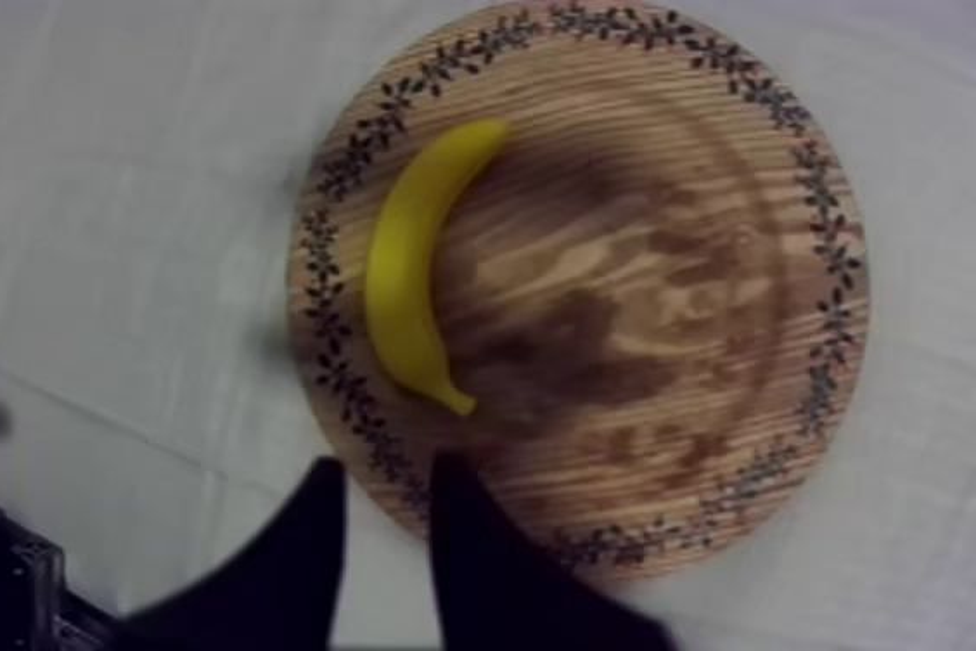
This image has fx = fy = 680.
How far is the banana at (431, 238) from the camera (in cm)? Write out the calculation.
Real size ≈ 12.8 cm
Opposite edges: (414, 390), (444, 134)
Size in pixels = √((444 - 414)² + (390 - 134)²) = 258 px
Distance from the camera = focal length × real size / size in pixels = 680 × 12.8 / 258 = 33.7 cm
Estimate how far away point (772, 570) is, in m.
0.314
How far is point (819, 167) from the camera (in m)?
0.293
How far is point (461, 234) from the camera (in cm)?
34.6
